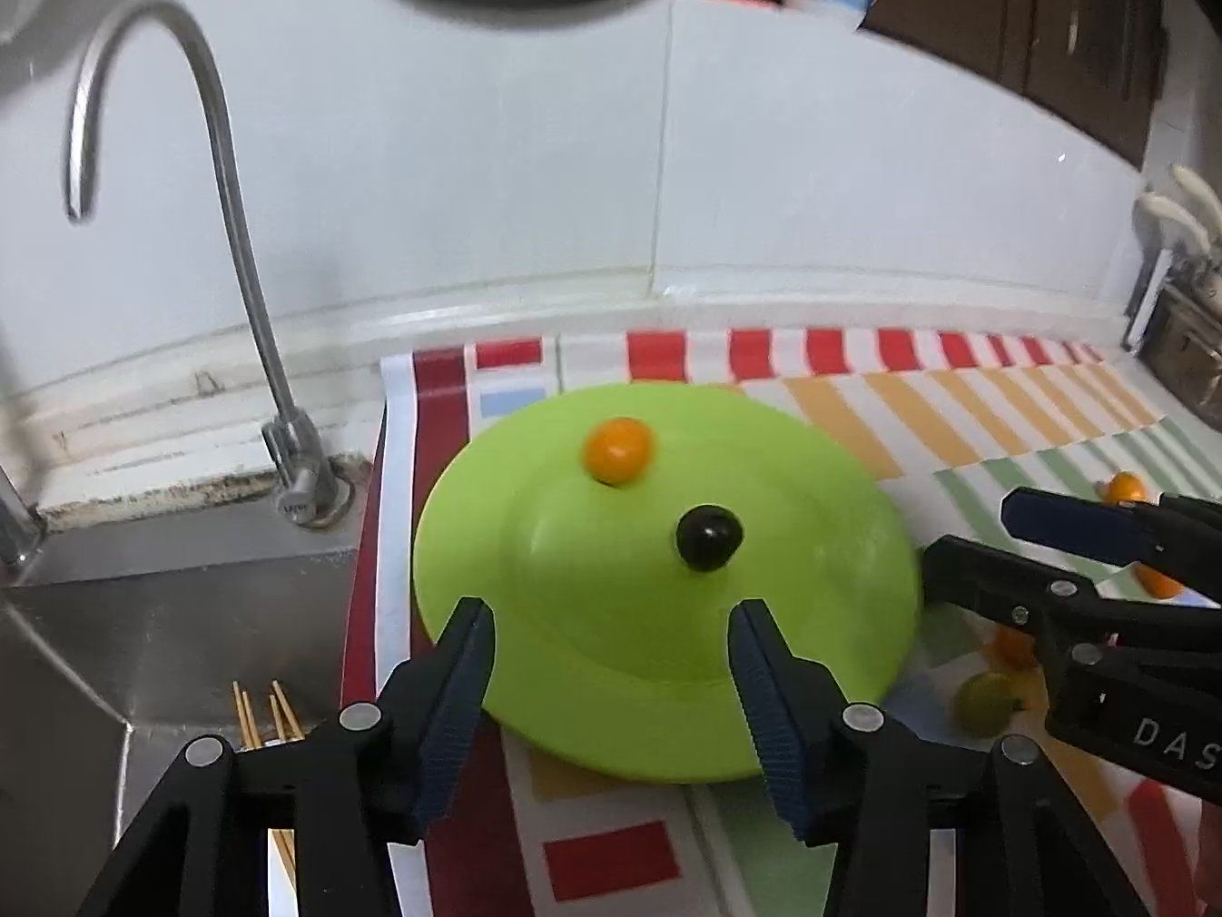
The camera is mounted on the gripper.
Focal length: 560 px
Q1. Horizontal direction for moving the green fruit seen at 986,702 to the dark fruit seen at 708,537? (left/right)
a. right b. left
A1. b. left

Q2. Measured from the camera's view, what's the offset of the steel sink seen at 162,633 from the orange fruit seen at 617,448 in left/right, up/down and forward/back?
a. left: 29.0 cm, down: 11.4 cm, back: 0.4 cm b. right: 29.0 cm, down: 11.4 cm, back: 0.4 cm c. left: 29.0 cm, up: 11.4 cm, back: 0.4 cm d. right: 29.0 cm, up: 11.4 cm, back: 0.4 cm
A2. a. left: 29.0 cm, down: 11.4 cm, back: 0.4 cm

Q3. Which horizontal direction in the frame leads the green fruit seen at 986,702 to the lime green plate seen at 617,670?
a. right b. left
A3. b. left

